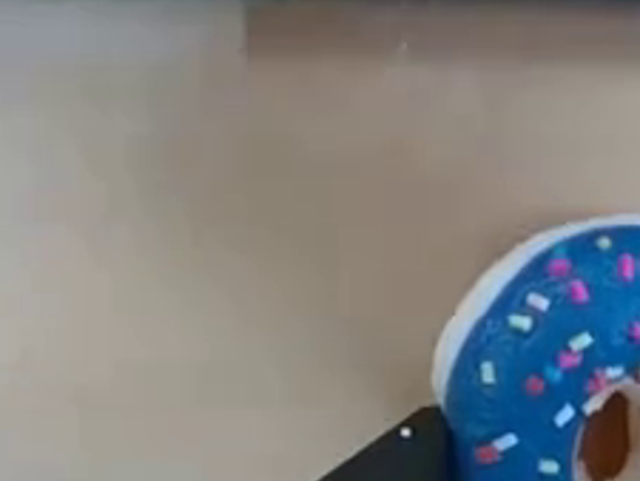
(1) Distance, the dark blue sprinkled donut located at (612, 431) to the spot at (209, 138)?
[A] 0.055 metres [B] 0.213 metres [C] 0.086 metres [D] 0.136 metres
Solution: A
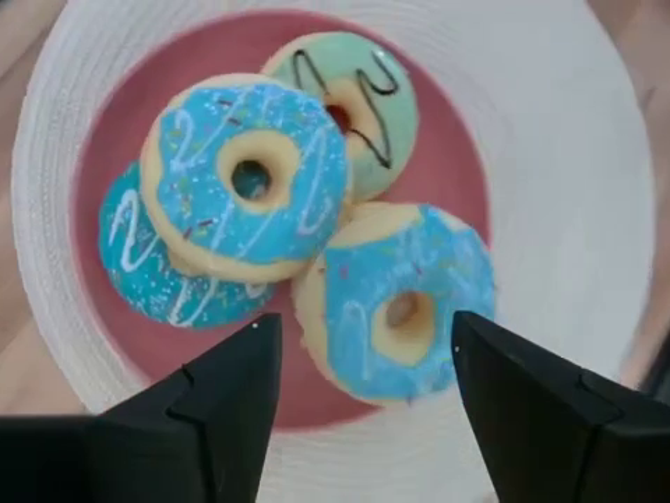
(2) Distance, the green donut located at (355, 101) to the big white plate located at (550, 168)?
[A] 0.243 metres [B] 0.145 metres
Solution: B
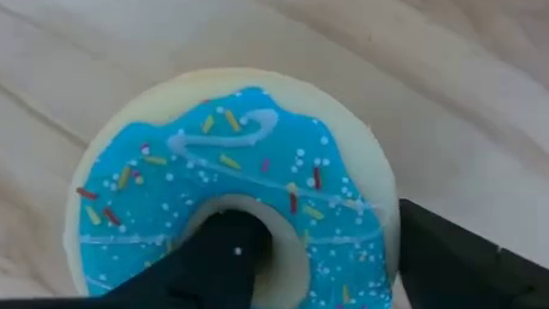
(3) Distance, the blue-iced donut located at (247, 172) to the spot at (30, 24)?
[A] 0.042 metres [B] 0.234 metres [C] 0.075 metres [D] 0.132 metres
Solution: C
